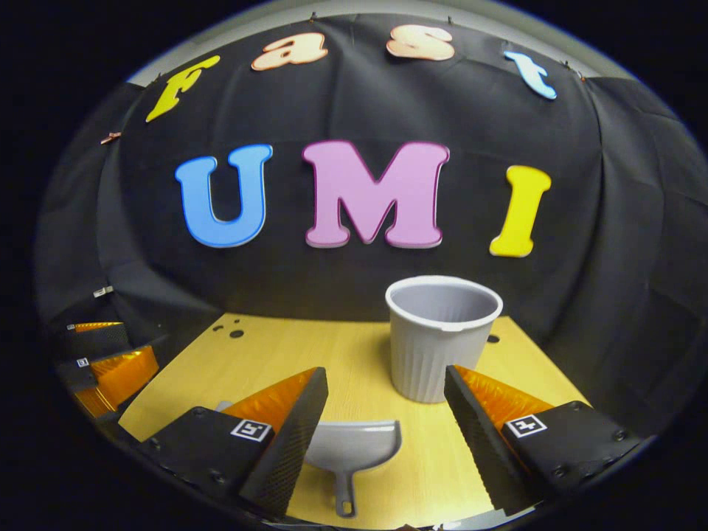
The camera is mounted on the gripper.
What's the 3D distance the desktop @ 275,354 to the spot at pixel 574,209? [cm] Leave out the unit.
104.0
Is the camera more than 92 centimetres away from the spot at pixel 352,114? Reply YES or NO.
NO.
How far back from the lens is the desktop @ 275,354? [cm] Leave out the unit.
63.4
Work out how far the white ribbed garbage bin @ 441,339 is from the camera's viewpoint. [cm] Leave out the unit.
33.4
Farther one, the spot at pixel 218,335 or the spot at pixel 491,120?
spot at pixel 218,335
